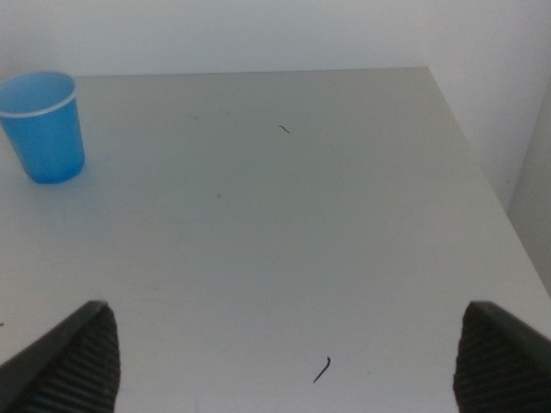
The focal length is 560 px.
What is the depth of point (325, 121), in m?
0.568
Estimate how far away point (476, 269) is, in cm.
40.7
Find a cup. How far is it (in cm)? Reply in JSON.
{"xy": [40, 127], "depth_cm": 44.6}
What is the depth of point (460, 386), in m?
0.117
